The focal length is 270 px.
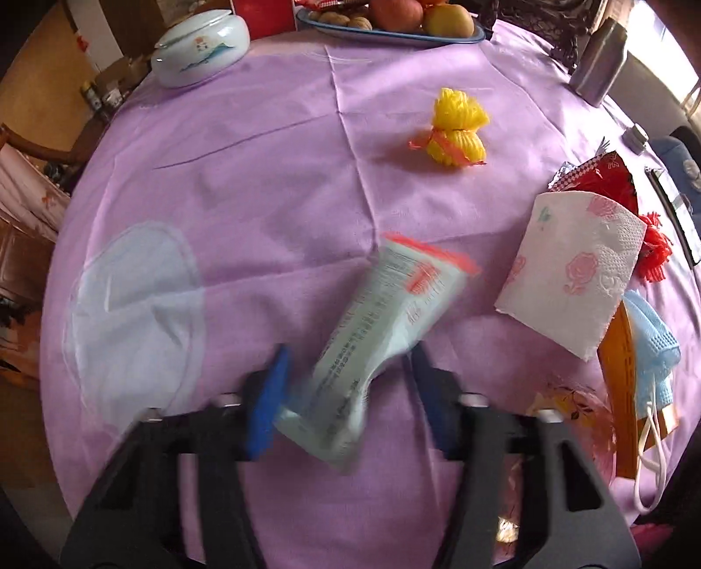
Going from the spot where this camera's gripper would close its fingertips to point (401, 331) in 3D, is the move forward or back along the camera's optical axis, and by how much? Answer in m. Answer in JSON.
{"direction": "back", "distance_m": 0.034}

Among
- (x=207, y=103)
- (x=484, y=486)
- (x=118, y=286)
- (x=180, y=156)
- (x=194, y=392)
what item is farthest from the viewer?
(x=207, y=103)

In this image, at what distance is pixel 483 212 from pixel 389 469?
0.520 feet

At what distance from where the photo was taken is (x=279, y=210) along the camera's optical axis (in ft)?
0.51

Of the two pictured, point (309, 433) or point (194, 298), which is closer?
point (309, 433)

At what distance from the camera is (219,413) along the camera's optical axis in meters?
0.07

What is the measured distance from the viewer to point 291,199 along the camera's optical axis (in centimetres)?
15.8

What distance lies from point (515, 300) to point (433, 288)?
60 mm

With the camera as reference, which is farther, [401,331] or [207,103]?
[207,103]

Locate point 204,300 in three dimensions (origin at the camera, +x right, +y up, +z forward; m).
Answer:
(-0.083, -0.012, 0.138)

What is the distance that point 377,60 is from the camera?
21.9cm

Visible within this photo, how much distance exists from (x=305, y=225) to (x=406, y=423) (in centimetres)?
11.9

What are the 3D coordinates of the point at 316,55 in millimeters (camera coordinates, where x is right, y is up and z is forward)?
(-40, 266, 236)

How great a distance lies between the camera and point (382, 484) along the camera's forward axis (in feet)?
0.34

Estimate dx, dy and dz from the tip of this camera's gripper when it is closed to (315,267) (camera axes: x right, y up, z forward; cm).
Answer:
(-1.9, 4.2, 1.3)

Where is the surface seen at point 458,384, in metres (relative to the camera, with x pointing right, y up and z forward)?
(0.038, -0.036, 0.084)

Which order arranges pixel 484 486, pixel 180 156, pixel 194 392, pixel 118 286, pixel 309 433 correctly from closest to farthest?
pixel 484 486 < pixel 309 433 < pixel 194 392 < pixel 118 286 < pixel 180 156

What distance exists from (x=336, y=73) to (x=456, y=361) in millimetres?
269

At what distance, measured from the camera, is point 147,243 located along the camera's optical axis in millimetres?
152

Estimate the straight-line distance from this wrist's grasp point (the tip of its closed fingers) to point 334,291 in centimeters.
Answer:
3.1

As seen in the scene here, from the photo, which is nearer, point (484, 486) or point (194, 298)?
point (484, 486)

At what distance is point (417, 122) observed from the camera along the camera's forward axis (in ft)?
0.60

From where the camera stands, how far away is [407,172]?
0.16 metres

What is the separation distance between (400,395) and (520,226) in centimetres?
13.0

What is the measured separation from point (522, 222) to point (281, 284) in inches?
6.20

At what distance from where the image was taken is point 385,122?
0.601 ft

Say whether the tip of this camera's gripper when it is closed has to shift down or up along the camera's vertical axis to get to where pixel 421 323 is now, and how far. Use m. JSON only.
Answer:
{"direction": "up", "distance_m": 0.018}
